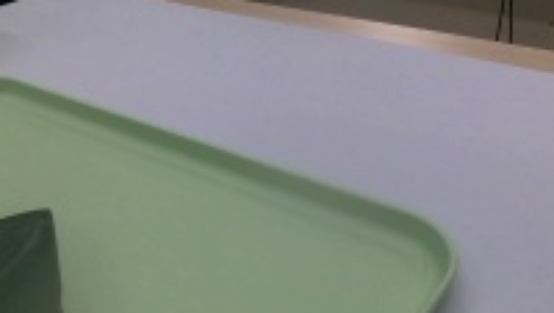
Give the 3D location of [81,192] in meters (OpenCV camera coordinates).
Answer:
(-0.105, 0.020, 0.324)

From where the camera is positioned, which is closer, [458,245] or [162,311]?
[162,311]

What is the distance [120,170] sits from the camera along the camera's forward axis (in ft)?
1.117

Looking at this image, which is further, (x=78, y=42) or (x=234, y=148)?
(x=78, y=42)

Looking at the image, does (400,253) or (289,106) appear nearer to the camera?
(400,253)

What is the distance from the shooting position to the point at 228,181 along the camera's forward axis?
12.84 inches

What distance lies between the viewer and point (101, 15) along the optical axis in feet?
2.005

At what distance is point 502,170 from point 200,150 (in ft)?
0.554

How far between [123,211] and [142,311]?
0.075m

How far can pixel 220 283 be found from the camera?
0.258 m

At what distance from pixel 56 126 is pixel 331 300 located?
9.15 inches

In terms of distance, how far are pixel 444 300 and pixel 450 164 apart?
0.111 metres

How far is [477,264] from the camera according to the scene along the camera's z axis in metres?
0.268

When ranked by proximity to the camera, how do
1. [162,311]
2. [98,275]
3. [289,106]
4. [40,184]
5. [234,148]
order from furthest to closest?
1. [289,106]
2. [234,148]
3. [40,184]
4. [98,275]
5. [162,311]

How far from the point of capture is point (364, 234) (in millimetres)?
282

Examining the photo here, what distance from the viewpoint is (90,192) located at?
323mm

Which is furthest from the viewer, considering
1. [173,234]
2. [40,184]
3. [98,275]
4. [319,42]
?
[319,42]

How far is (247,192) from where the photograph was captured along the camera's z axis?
1.038 feet

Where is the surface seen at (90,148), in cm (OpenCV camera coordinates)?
(-11.3, -0.5, 36.5)

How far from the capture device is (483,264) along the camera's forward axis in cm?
26.8

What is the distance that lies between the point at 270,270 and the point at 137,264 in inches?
2.39

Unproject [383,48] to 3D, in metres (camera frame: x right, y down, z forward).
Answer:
(0.087, -0.088, 0.499)

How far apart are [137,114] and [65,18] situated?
254mm
